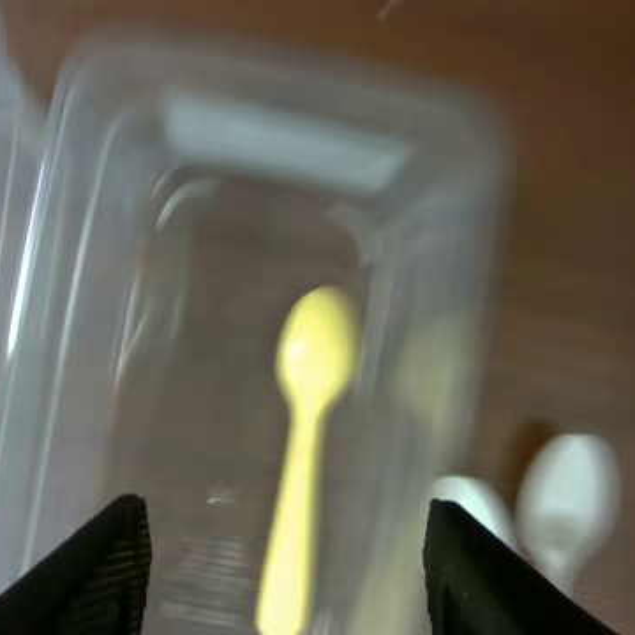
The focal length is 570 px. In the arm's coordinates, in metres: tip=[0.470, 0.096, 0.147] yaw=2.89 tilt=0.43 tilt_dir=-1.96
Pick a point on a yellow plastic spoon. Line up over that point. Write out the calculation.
Yellow plastic spoon: pixel (316, 355)
Spot straight below the gripper: (263, 388)
Offset right in the image ≈ 0.022 m
Offset up in the image ≈ 0.017 m
Image right, in the arm's axes = (cos(yaw), sin(yaw)) = (cos(2.89), sin(2.89)) = (-0.969, 0.249)
Image up, in the arm's axes = (-sin(yaw), cos(yaw)) = (-0.249, -0.969)
Move = offset right × image right + offset up × image up = 0.022 × (-0.969, 0.249) + 0.017 × (-0.249, -0.969) = (-0.026, -0.011) m
Target = tip + move = (0.470, 0.096) + (-0.026, -0.011) = (0.444, 0.085) m
Length of the move = √((-0.026)² + (-0.011)²) = 0.028 m
Lined up before moving (within 0.02 m)? 0.028 ≥ 0.02, so no
